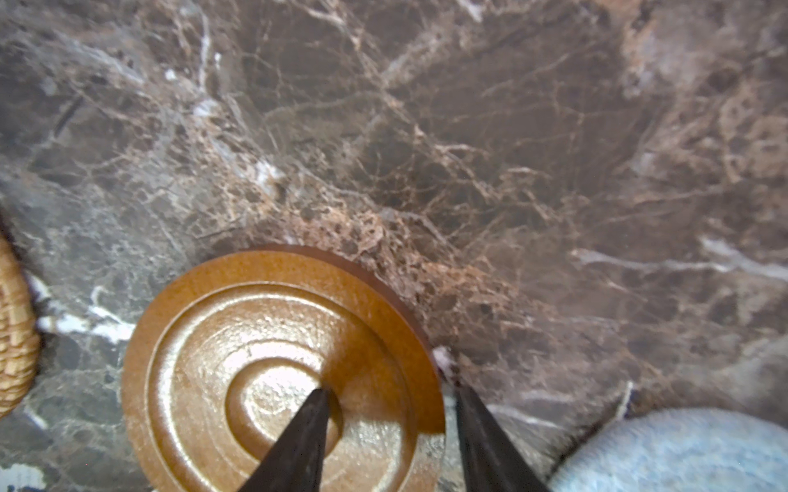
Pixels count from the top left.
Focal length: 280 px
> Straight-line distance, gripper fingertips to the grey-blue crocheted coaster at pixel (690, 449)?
98 millimetres
